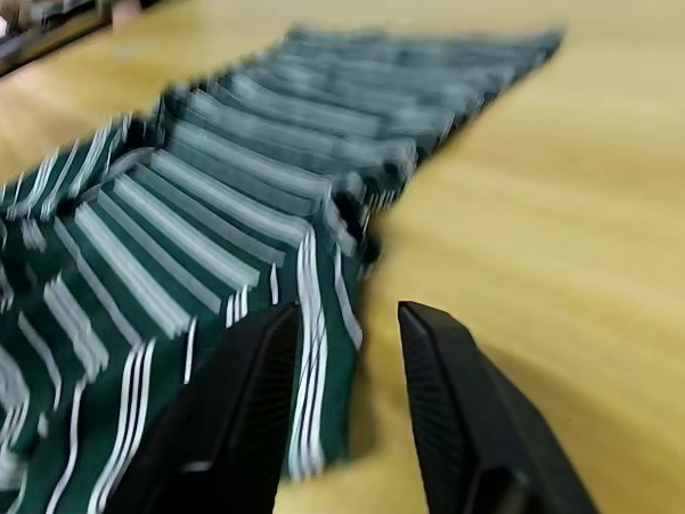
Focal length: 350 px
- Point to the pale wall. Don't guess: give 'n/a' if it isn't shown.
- n/a
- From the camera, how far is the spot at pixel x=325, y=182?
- That's 8.3 inches.
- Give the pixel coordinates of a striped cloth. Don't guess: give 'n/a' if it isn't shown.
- x=212, y=211
